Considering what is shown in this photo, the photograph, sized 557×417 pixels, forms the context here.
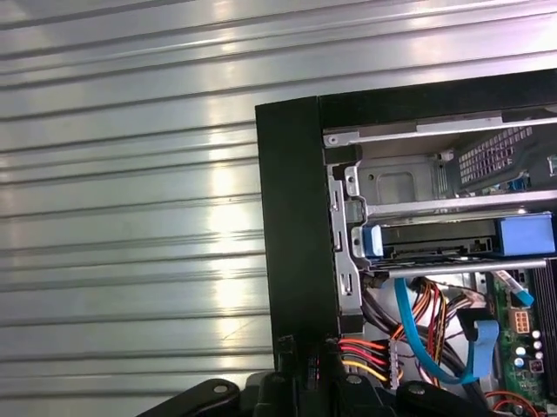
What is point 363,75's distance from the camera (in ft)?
1.209

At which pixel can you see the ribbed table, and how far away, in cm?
(131, 218), 38.8 cm

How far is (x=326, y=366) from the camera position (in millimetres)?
128

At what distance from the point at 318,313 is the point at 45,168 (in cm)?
38.8

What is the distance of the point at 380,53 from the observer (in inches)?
14.47

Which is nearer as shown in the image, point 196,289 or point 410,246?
point 410,246

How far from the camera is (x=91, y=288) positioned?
386mm

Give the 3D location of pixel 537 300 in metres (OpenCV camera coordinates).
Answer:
(0.235, 0.079, 0.309)

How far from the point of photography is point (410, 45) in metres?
0.365

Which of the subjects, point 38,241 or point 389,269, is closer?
point 389,269

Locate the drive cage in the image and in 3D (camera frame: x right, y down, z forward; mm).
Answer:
[396, 184], at (121, -29, 352)

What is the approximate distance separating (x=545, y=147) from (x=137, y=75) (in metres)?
0.399

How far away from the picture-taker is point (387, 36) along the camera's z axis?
368 millimetres

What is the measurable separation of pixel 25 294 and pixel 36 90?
0.801ft

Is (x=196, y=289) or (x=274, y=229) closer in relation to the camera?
(x=274, y=229)

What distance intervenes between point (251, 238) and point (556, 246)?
25.8 cm

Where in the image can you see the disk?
(435, 235)

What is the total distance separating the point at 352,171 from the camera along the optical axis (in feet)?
0.659

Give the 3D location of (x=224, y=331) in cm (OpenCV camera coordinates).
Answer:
(-5.7, 12.6, 36.4)

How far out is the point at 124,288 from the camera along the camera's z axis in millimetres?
382
